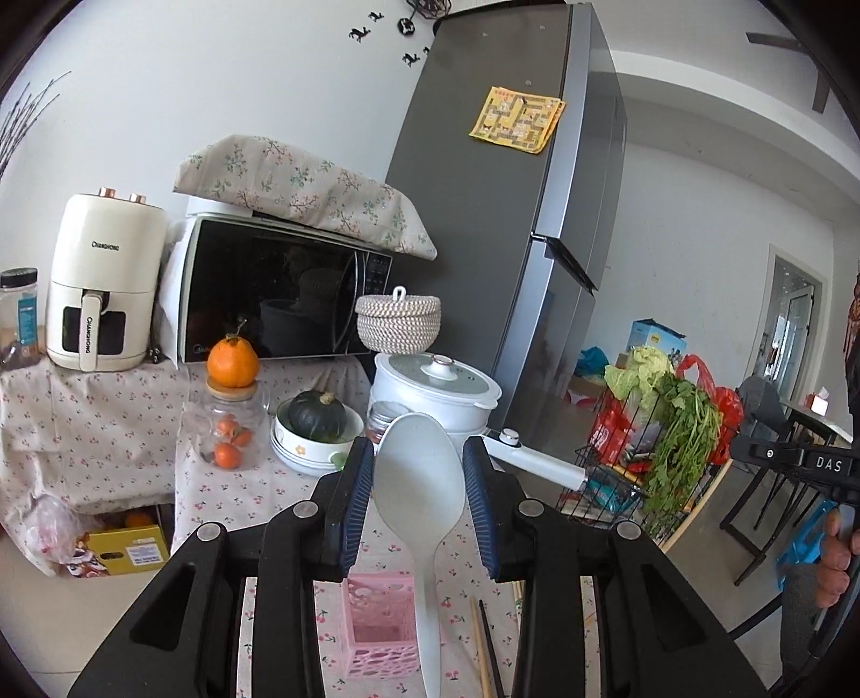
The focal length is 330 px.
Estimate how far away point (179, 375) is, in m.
0.50
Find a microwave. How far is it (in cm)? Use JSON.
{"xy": [285, 282], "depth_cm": 57.8}
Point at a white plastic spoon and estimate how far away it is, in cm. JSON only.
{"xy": [419, 488], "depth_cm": 12.7}
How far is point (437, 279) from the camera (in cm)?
91.3
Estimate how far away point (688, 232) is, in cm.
234.5
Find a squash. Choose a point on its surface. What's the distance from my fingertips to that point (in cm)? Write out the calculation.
Where the fingertips would meet: at (419, 448), depth ≈ 13.1 cm
Squash: at (317, 415), depth ≈ 50.9 cm
Forward = object depth - fingertip depth = 50.9 - 13.1 = 37.8 cm
Right of the fingertips ≈ -16.4 cm
Down from the fingertips ≈ 5.1 cm
Distance = √(forward² + right² + down²) = √(37.8² + (-16.4)² + 5.1²) = 41.5 cm
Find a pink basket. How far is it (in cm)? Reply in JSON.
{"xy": [386, 606], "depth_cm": 26.1}
